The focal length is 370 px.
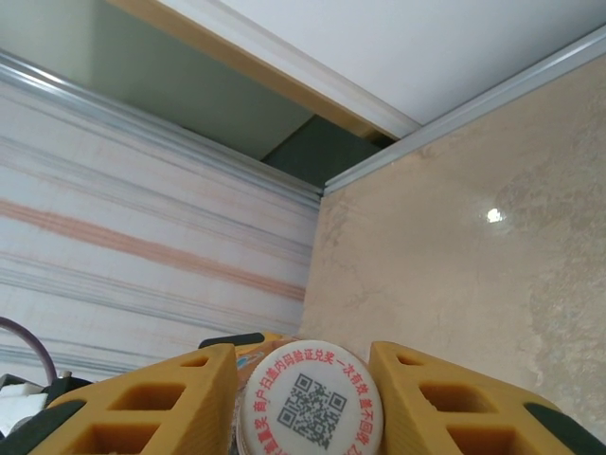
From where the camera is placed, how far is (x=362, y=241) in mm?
704

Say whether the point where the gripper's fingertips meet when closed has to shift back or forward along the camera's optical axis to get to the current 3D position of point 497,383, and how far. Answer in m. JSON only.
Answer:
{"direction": "back", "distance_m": 0.023}

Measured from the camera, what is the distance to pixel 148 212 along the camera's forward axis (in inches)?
29.47

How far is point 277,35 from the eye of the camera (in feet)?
2.007

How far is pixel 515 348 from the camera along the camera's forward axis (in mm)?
397

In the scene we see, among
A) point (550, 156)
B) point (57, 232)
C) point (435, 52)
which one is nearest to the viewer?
point (550, 156)

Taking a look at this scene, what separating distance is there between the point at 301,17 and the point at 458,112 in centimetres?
28.9

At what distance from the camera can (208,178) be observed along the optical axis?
83.0cm

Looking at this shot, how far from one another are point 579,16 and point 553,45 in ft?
0.152

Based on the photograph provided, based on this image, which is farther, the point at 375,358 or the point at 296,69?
the point at 296,69

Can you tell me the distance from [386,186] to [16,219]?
25.68 inches

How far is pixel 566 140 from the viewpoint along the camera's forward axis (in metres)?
0.423

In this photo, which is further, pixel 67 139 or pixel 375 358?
pixel 67 139

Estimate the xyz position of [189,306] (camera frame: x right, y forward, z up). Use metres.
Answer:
(-0.225, 0.754, -0.165)

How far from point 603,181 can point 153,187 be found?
2.371ft

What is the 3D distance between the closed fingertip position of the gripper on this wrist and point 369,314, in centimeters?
54.9

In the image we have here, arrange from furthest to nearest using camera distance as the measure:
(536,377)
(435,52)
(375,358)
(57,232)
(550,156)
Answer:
(57,232), (435,52), (550,156), (536,377), (375,358)

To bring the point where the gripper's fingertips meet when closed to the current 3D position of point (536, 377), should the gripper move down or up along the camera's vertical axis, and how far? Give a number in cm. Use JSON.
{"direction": "down", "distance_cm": 11.9}

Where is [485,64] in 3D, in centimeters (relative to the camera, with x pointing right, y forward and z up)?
(29.4, 59.0, 25.5)

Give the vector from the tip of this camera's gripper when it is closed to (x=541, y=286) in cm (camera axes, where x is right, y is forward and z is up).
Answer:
(25.6, 30.1, -3.2)

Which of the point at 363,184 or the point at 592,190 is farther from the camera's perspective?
the point at 363,184

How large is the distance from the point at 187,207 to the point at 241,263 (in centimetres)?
17.0

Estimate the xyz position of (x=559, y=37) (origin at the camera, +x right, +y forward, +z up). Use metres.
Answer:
(0.364, 0.521, 0.264)

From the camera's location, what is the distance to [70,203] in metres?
0.680

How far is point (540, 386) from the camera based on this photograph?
1.196 ft

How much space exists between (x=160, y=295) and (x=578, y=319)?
26.00 inches

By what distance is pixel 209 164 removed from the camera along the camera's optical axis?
83.9cm
